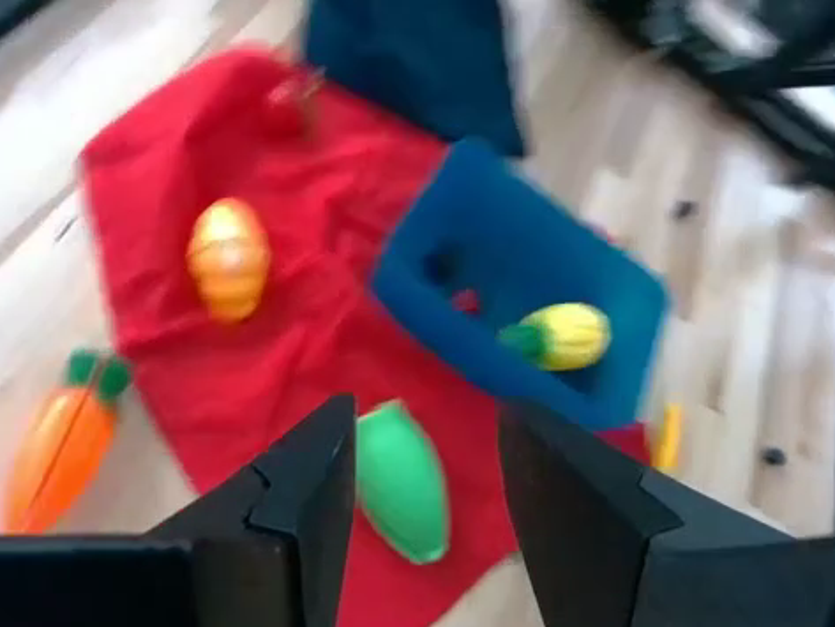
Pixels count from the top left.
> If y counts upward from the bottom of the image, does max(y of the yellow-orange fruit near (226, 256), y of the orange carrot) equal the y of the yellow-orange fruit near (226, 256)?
Yes
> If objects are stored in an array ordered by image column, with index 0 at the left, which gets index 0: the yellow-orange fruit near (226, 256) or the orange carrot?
The orange carrot
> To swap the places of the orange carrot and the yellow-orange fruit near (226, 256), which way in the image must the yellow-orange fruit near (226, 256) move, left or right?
Left
